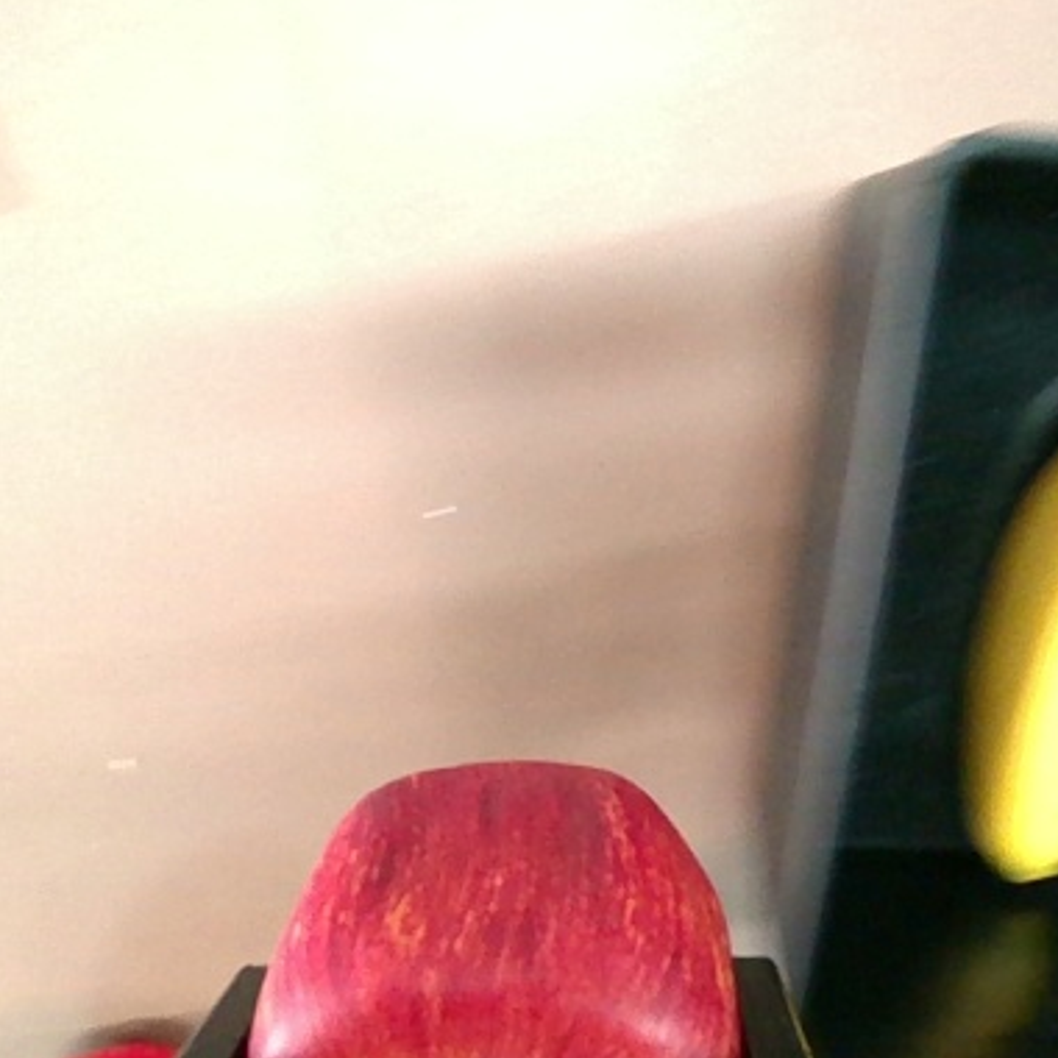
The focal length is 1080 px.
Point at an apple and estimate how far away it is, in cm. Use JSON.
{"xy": [496, 1042], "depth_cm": 11.3}
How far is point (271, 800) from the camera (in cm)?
37.5
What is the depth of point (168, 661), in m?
0.354
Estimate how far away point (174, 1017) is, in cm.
41.1
